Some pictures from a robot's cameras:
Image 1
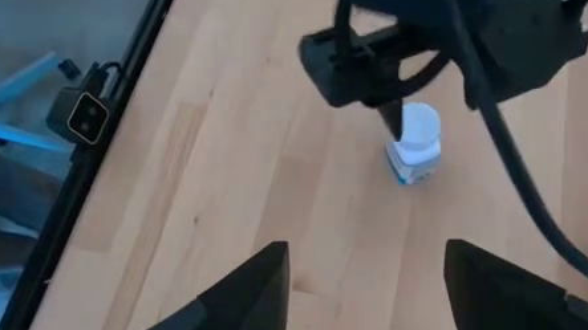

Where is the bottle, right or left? Right
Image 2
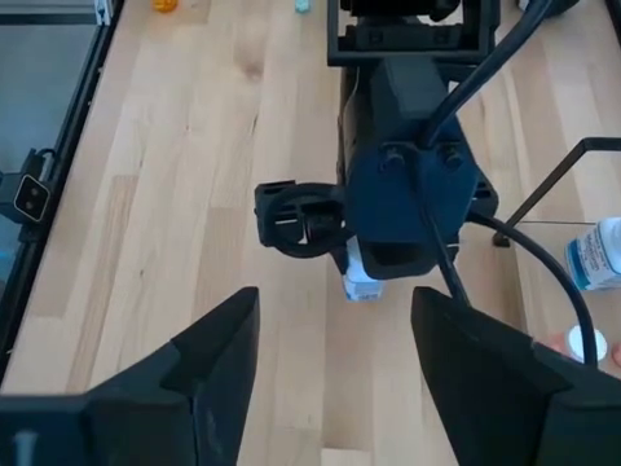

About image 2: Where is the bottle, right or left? Right
